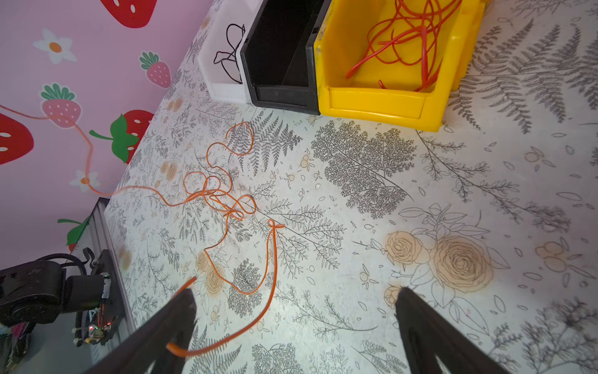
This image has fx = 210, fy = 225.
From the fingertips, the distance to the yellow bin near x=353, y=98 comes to 182 mm.
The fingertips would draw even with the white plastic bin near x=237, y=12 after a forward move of 399 mm.
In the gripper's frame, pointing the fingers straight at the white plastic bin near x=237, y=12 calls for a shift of 98 mm to the left and 172 mm up.
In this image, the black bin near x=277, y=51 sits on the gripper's left.
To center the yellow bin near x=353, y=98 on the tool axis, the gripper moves 61 mm to the right and 63 mm up.
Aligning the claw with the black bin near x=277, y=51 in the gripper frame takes 23 mm to the left and 110 mm up.
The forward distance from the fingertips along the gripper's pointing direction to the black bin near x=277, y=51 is 298 mm.
